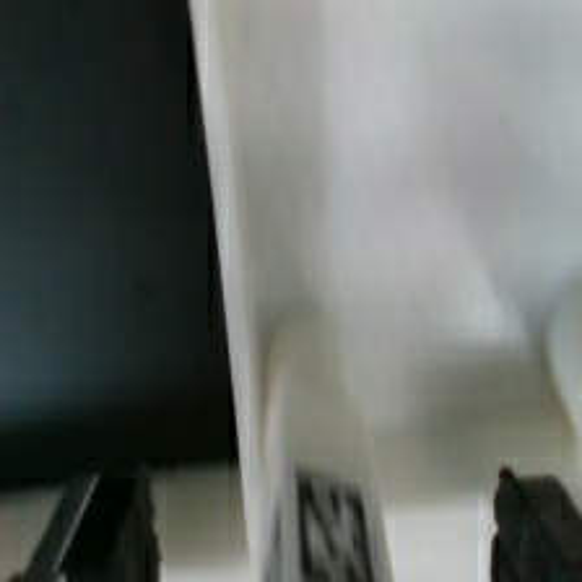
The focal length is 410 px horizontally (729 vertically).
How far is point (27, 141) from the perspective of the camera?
0.148 metres

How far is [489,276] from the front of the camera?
168 mm

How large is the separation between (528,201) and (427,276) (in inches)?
1.60

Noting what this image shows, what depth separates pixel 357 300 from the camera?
169 millimetres

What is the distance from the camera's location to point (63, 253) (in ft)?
0.528

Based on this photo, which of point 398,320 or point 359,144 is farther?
point 398,320

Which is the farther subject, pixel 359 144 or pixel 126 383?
pixel 126 383

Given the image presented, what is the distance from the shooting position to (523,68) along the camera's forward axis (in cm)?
14.4

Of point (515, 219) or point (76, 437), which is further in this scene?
point (76, 437)

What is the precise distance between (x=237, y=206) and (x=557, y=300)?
13.3 centimetres

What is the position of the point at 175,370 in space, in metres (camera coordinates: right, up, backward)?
(-0.052, -0.020, -0.177)

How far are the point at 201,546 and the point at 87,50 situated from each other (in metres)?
0.103

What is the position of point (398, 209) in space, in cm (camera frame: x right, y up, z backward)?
(4.0, 1.7, -15.9)

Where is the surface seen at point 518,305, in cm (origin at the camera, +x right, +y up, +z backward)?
(9.3, -0.4, -17.2)

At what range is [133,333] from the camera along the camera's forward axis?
172 millimetres

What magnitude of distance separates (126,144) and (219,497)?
0.262ft

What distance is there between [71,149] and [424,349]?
146 millimetres

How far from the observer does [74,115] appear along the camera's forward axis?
14.6 cm

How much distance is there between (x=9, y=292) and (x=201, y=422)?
82mm

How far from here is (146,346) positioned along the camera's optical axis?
0.174 meters

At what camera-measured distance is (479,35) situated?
0.141 m
